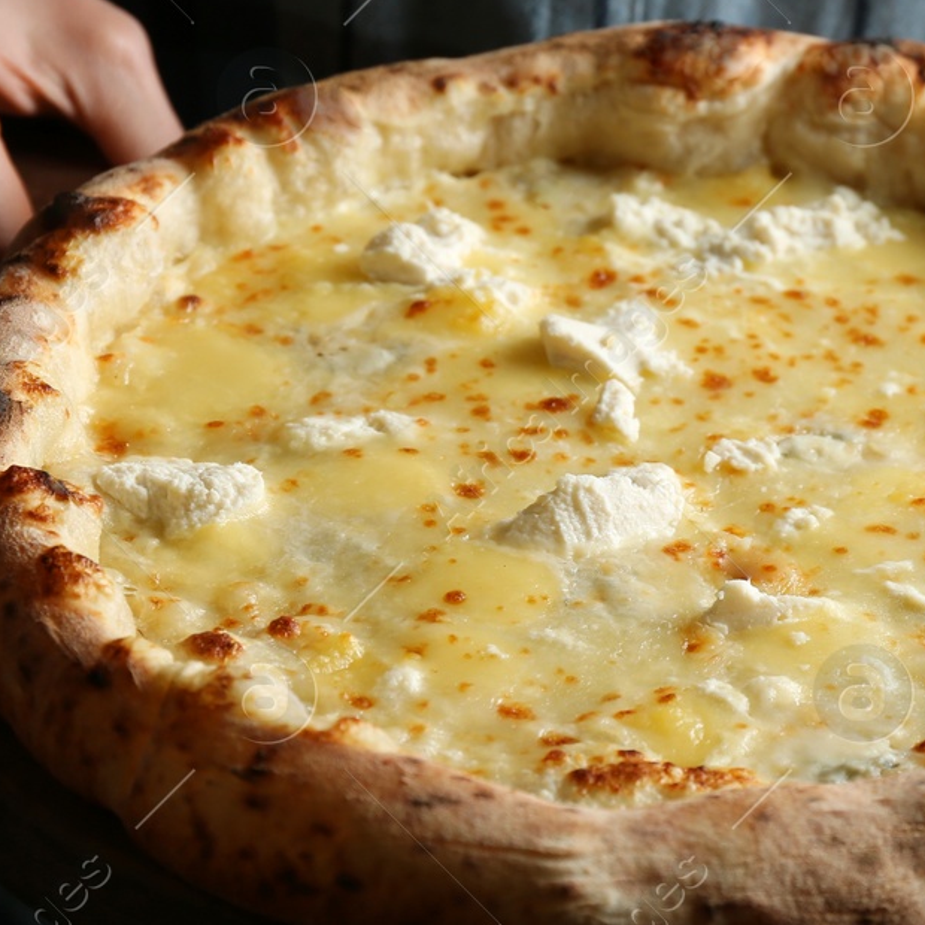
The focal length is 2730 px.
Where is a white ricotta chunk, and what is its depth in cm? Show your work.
Location: (752, 229)
Opposite edges: (613, 226), (903, 233)
Size in pixels = sqrt((903 - 613)**2 + (233 - 226)**2) = 290 px
True size ~ 6.7 cm
Distance = focal length * true size / size in pixels = 2730 * 6.7 / 290 = 63.1 cm
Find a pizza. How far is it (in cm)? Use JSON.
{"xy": [684, 503], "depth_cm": 53.8}
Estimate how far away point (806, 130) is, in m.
0.655
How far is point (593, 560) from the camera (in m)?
0.523
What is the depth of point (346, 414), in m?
0.565
